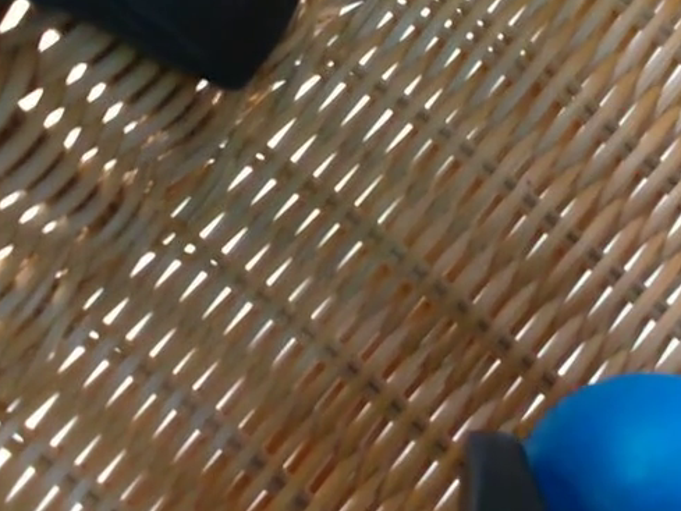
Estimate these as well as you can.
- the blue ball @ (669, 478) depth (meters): 0.10
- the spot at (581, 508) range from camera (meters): 0.11
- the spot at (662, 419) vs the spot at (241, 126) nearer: spot at (662, 419)
